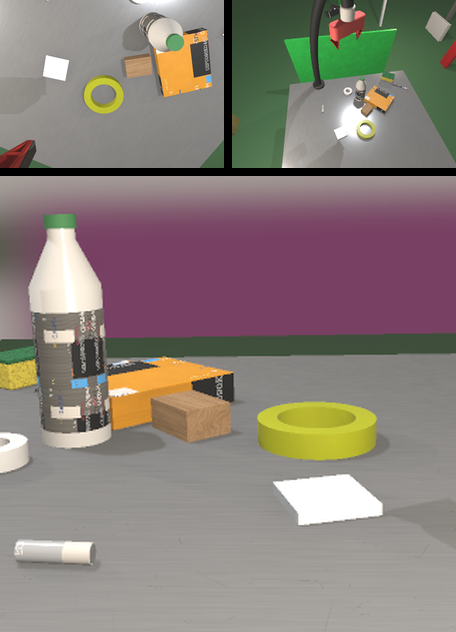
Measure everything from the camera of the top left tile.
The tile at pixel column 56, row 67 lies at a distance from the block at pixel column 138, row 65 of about nine inches.
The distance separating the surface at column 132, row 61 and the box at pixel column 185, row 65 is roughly six inches.
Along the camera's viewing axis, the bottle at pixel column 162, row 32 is seventeen inches out.
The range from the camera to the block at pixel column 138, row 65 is twenty-four inches.
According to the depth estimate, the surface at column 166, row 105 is twenty-seven inches from the camera.
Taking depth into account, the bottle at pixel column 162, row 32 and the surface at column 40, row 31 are thirteen inches apart.
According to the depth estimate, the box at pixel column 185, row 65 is twenty-four inches from the camera.
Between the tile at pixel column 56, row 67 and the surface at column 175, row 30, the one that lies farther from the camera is the tile at pixel column 56, row 67.
